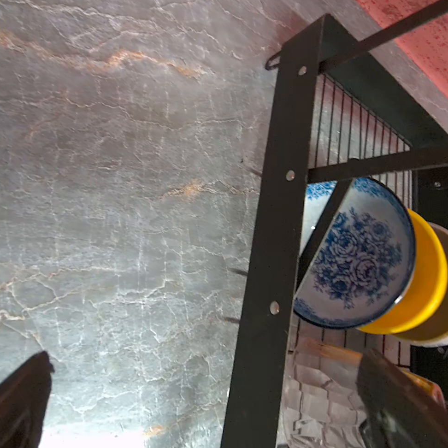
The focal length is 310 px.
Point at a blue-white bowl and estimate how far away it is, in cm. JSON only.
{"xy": [356, 280], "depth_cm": 27.0}
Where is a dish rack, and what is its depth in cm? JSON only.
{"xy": [356, 99], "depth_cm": 38.3}
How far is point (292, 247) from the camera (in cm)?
22.4
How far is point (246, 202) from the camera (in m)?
0.297
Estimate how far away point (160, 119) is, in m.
0.257
